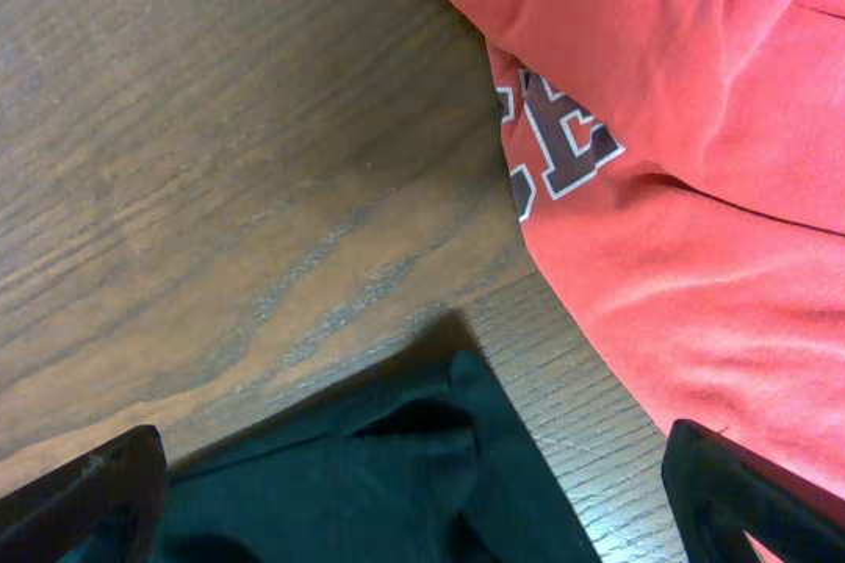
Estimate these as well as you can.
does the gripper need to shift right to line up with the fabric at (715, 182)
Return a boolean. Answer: true
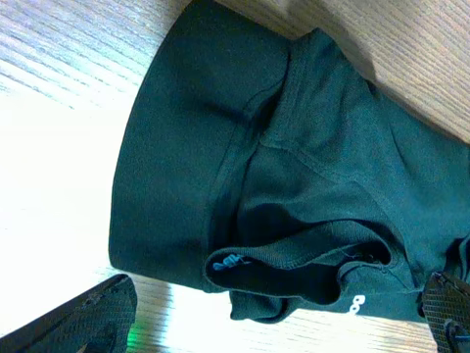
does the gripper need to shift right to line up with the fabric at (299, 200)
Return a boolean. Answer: true
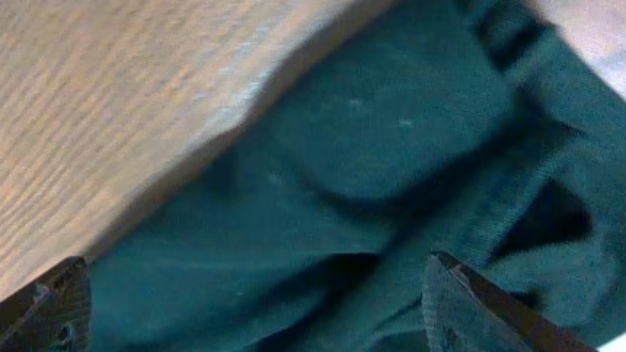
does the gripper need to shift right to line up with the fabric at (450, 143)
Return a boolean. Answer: true
